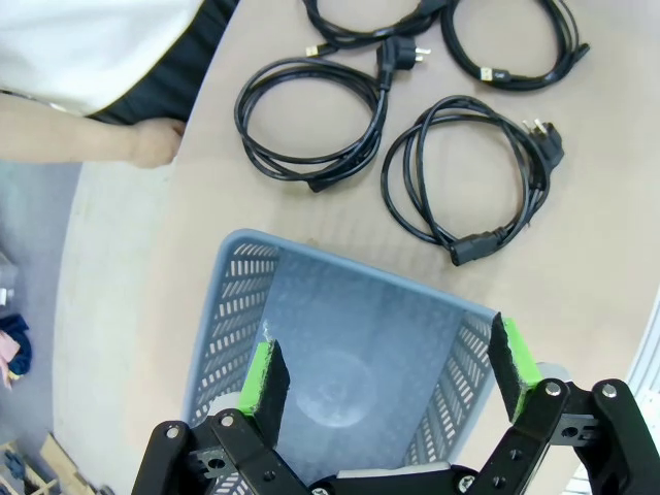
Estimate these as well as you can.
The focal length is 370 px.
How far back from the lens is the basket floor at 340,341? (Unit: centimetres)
38.9 centimetres from the camera.
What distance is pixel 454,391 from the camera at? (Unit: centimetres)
I'd say 30.9 centimetres.
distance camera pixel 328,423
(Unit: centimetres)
It's about 39.5 centimetres away.
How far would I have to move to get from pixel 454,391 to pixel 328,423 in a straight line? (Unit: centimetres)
It's about 15.8 centimetres.
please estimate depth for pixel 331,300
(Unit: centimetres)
Roughly 38.8 centimetres from the viewpoint.
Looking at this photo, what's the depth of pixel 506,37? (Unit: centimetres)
Around 34.2 centimetres.
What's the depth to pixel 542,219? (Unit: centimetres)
Approximately 34.8 centimetres.
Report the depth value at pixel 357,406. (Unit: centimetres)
Roughly 38.9 centimetres.
